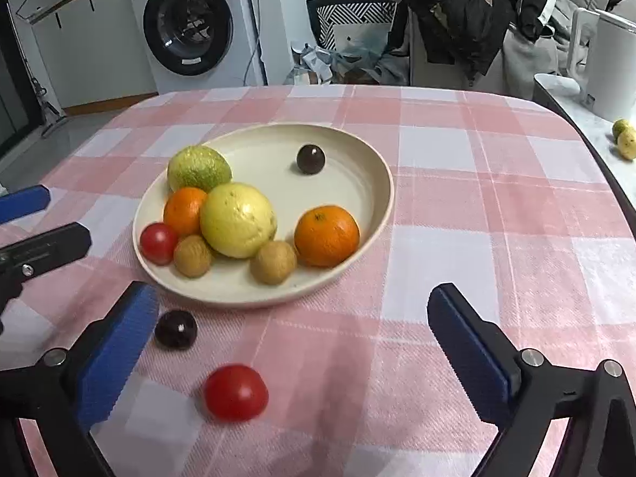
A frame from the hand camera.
Question: The tomato at (234, 389) stays where it is. Does the plate at (357, 181) need to be moved left or right to reach it?
(1) right
(2) left
Answer: (2)

Question: If the gripper picked up the tomato at (234, 389), would it bring it closer to the camera or farther from the camera to place it at the plate at (357, 181)?
(1) closer
(2) farther
Answer: (2)

Question: Is the brown fruit at (273, 262) located up or down from the plate at (357, 181), as seen in the picture?
(1) down
(2) up
Answer: (1)

Question: Based on the image, is the brown fruit at (273, 262) less than 5.4 cm across?
(1) No
(2) Yes
Answer: (2)

